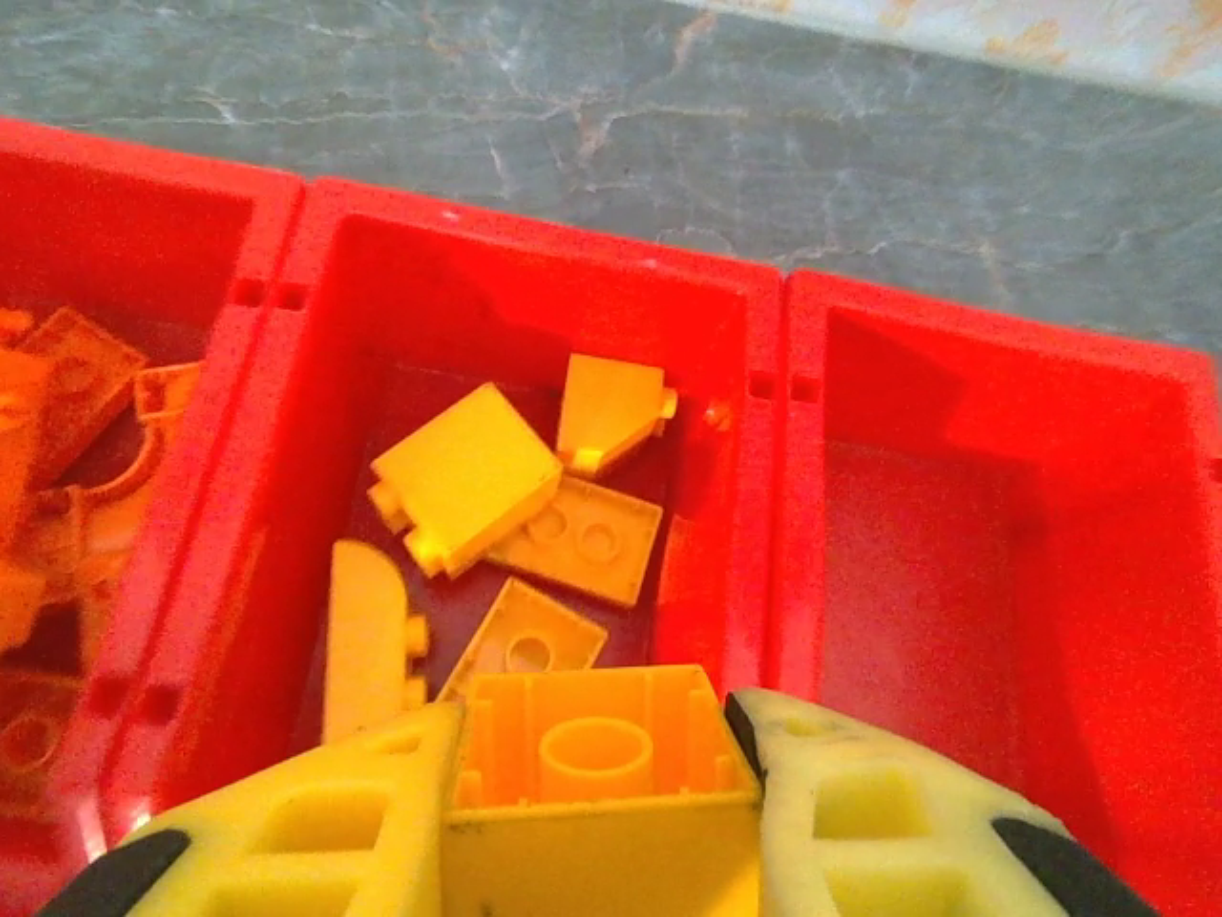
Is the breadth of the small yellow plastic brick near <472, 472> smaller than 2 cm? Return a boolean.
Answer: false
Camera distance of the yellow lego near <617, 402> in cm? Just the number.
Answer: 22.1
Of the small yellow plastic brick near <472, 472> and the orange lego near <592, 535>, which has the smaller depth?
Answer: small yellow plastic brick
